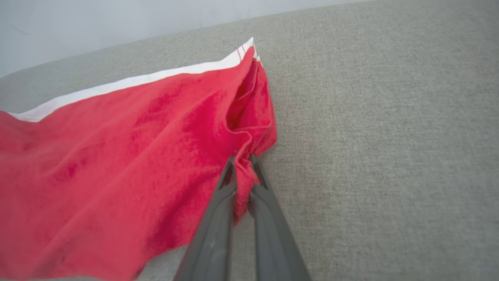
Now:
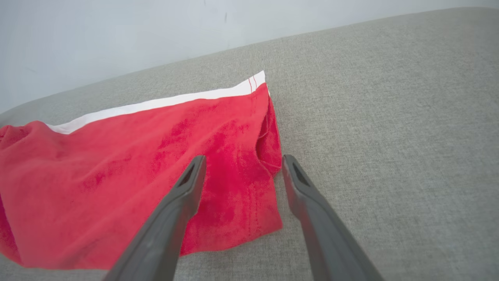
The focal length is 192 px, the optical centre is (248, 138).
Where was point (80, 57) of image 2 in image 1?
[76, 18]
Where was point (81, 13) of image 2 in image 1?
out of view
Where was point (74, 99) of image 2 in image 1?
[69, 73]
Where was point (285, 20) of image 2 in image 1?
out of view
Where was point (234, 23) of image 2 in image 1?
out of view
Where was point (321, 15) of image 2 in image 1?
out of view
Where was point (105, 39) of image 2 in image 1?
out of view
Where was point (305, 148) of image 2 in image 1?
[379, 185]
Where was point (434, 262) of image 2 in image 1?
out of view
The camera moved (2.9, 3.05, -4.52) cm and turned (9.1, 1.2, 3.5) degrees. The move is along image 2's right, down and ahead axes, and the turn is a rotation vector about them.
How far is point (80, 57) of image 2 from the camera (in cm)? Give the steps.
Same point in image 1: (76, 18)
Lens distortion: too large to triangulate
Estimated depth ≈ 46.2 cm
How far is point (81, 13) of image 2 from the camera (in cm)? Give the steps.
Same point in image 1: out of view, so can't triangulate
Estimated depth ≈ 38.5 cm
